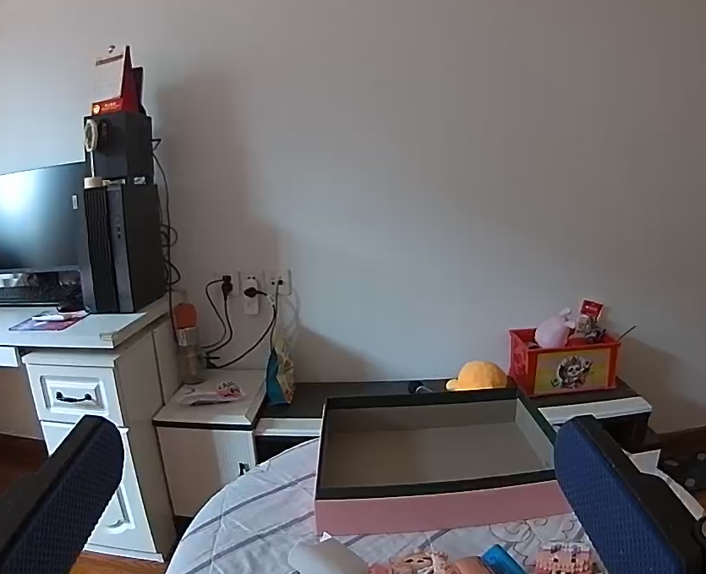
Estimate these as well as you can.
Operator: What's the extra depth of pixel x=140, y=321 beyond pixel x=268, y=492? In centimeters, please. A rough figure will do. Digits only.
Robot: 79
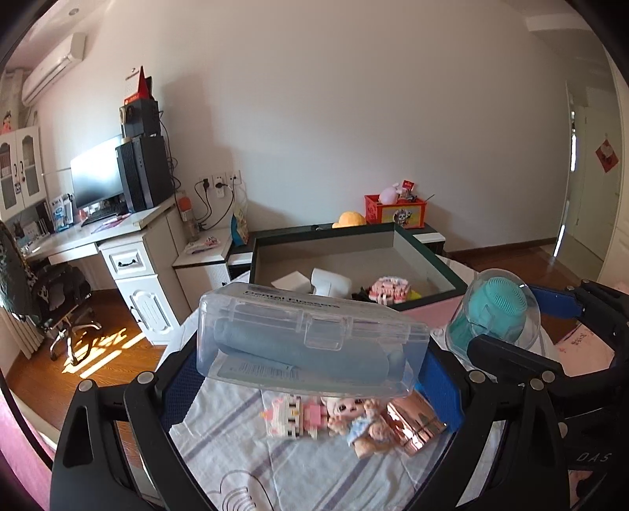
Operator: What's the extra depth of pixel x=201, y=285 beyond the striped bedsheet at x=236, y=452? In centimeters, please. A rough figure will do. Digits only.
Robot: 101
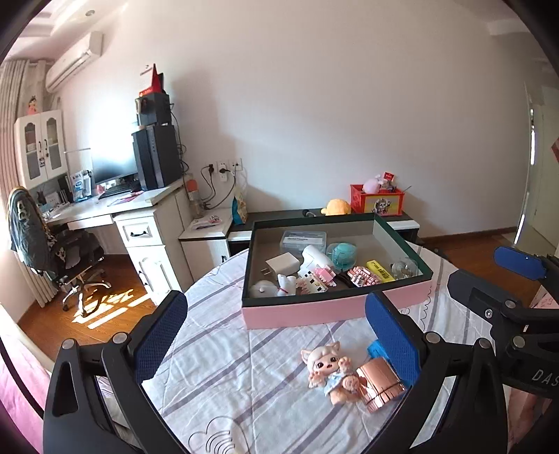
Operator: What's the extra depth of the pink-sided box at x=335, y=314 beyond the rose-gold cylinder at x=381, y=384? In centimeters, please. A rough figure will do. Digits only.
Robot: 12
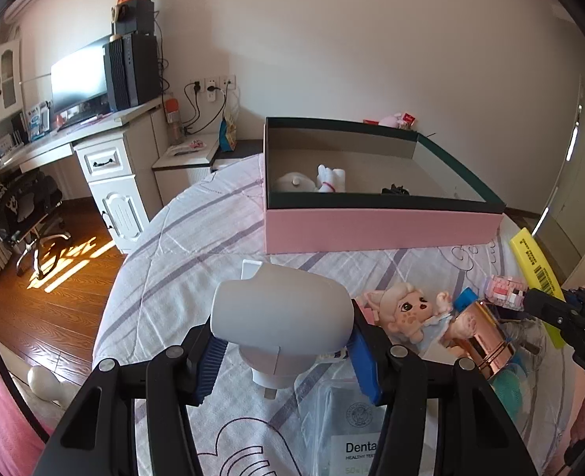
Operator: What's the extra depth of pixel x=105, y=266 beyond pixel x=269, y=346? In centimeters, please. A rough figure will do. Digits only.
Robot: 95
